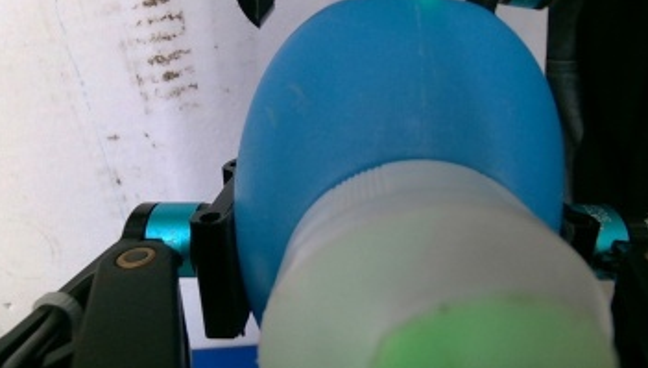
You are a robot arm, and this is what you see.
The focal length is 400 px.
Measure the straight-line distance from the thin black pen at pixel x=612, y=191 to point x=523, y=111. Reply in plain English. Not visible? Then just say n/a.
n/a
Can you tell me whether point x=336, y=60 or the whitish cap at pixel x=438, y=276 is closer to the camera? Reply in plain English. Not visible? Then just say n/a.
The nearer one is the whitish cap at pixel x=438, y=276.
Is there a blue bottle in this image?
yes
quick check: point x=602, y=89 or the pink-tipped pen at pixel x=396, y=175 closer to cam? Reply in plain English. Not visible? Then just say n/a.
n/a
